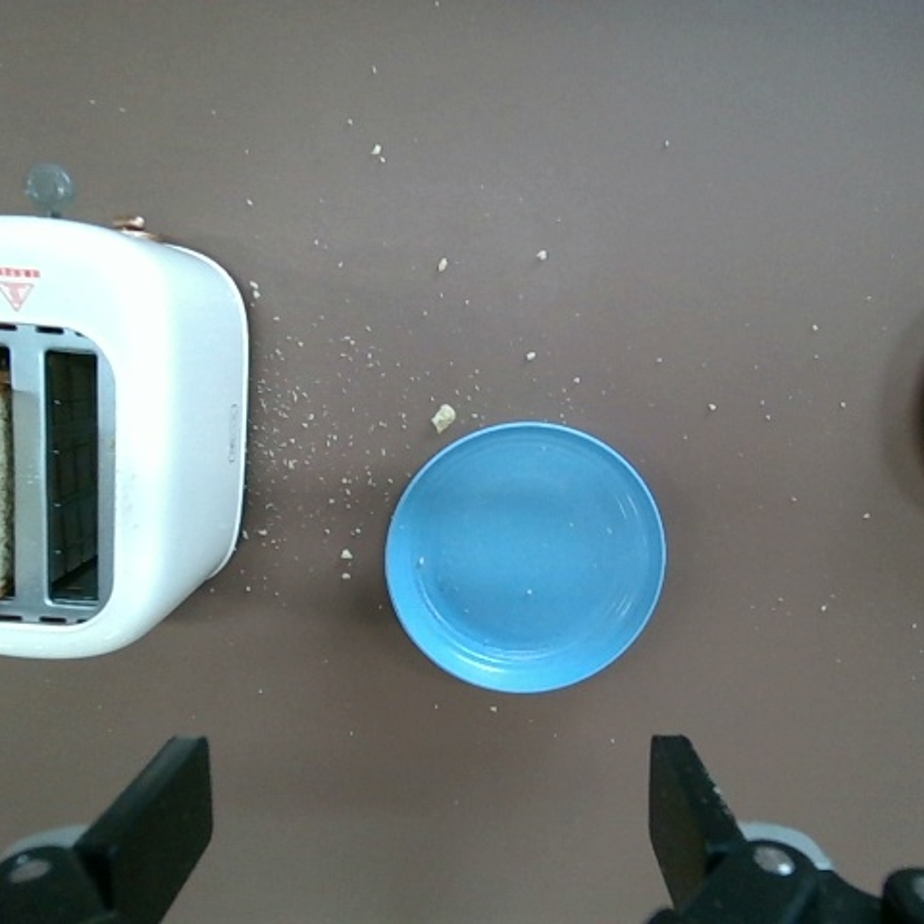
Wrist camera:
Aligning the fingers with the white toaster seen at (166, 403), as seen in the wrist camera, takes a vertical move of 77 millimetres up.
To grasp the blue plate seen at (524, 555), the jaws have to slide right.
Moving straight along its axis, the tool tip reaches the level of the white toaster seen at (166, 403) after 215 millimetres.
